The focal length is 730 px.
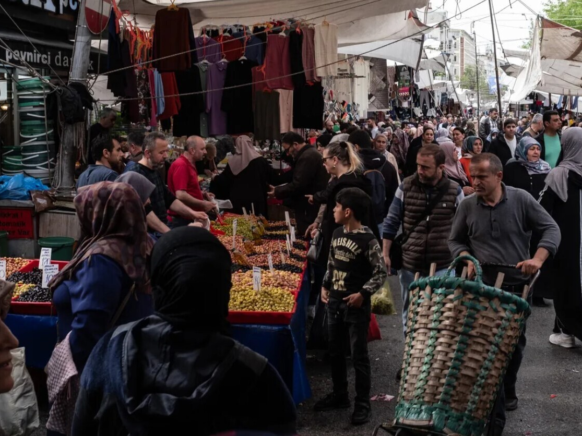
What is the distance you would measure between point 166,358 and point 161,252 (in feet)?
1.08

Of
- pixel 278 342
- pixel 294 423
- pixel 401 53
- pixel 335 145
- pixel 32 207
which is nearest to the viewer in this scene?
pixel 294 423

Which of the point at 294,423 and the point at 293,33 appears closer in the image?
the point at 294,423

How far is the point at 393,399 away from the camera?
6.00 m

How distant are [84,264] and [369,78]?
2309 cm

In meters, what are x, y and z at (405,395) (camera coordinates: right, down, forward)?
(0.59, 0.91, 3.75)

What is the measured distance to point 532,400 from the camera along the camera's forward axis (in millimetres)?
6016

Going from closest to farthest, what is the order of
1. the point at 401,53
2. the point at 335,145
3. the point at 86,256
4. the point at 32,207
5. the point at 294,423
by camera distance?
the point at 294,423
the point at 86,256
the point at 335,145
the point at 32,207
the point at 401,53

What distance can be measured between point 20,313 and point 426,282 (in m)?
3.27

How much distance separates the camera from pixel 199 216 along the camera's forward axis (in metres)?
7.58

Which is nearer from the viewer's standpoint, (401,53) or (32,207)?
(32,207)

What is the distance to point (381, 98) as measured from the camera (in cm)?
2675

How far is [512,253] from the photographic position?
5.36 m

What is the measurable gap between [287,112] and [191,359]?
30.7 ft

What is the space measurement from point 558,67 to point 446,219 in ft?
62.2

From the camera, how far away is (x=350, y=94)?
21589 millimetres

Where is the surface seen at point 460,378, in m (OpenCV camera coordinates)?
(0.85, 0.80, 3.65)

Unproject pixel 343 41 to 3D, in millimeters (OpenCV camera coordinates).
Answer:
(1014, -3433, 14202)

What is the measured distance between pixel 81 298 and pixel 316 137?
13163 millimetres

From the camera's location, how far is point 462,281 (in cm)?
368

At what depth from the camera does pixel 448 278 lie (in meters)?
3.72

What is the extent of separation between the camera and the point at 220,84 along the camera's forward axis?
1086 cm
